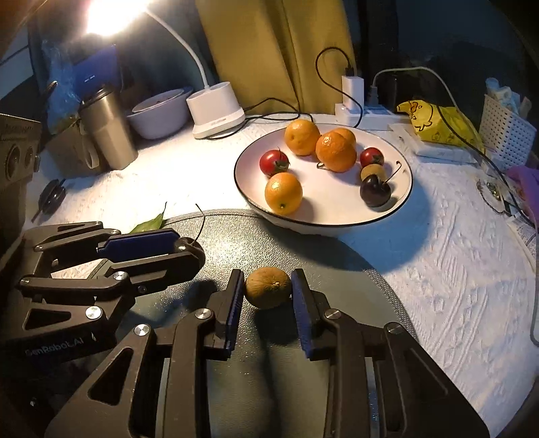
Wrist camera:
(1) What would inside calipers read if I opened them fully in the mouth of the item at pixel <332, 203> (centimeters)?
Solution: approx. 16.2 centimeters
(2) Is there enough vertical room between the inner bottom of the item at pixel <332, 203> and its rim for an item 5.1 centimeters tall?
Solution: no
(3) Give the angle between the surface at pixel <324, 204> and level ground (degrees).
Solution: approx. 2°
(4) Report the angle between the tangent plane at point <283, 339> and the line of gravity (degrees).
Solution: approx. 90°
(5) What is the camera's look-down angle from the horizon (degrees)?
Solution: approx. 47°
